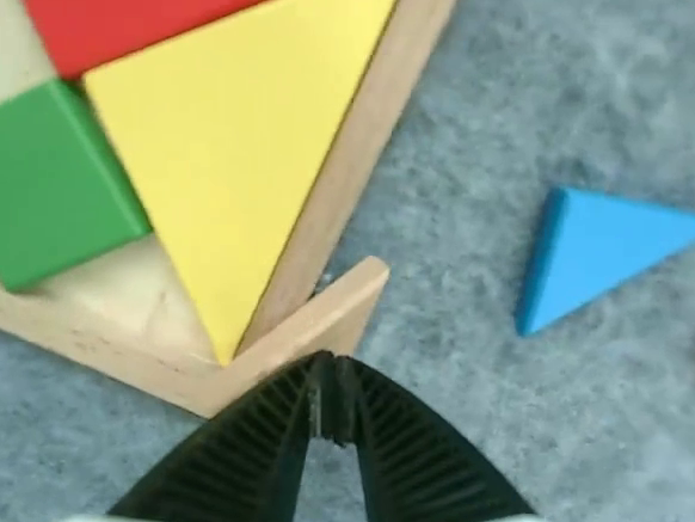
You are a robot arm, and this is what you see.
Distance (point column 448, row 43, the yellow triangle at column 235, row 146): 4.8 cm
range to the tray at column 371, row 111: 10.6 cm
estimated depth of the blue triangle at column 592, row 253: 11.2 cm
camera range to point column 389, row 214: 12.1 cm
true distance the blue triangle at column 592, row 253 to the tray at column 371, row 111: 5.5 cm
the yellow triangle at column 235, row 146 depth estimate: 10.9 cm
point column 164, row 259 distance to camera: 12.5 cm
